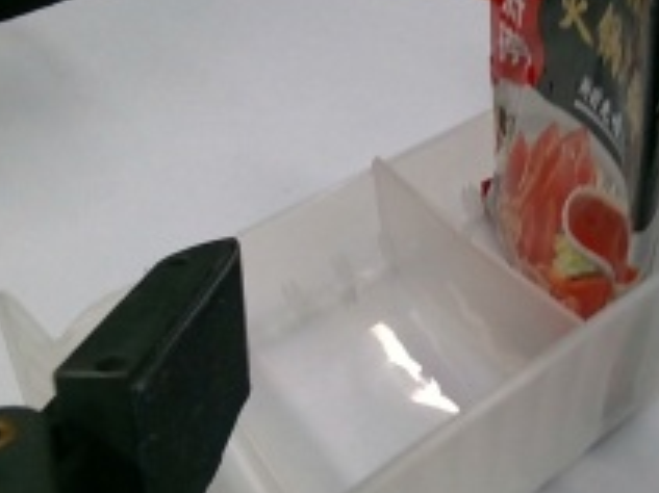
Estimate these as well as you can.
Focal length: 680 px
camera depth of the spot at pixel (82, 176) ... 16.2 inches
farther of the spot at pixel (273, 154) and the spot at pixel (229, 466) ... The spot at pixel (273, 154)
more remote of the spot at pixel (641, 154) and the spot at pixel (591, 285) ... The spot at pixel (591, 285)
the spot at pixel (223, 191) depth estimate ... 15.1 inches
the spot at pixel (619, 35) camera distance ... 6.8 inches
